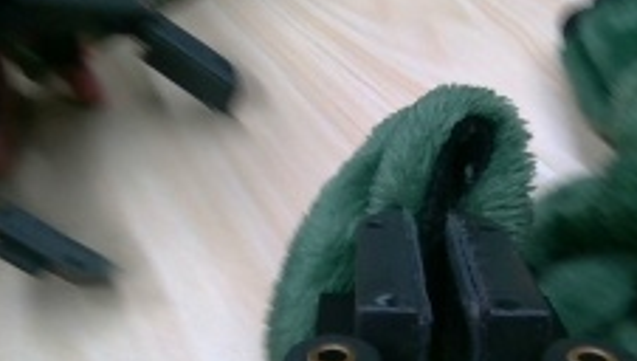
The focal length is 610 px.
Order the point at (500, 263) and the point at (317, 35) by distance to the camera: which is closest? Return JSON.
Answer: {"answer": "point at (500, 263)"}
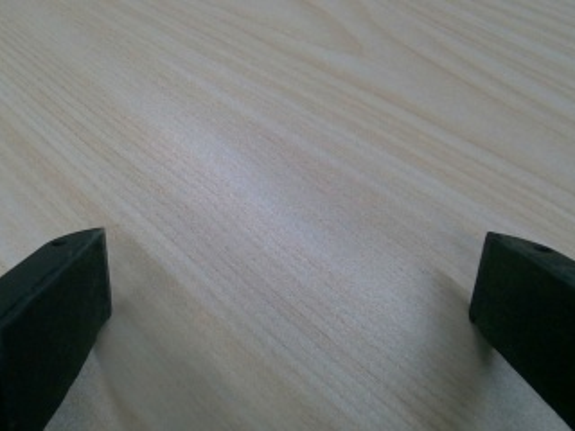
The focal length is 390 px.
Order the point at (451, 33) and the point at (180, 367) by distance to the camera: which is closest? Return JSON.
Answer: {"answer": "point at (180, 367)"}
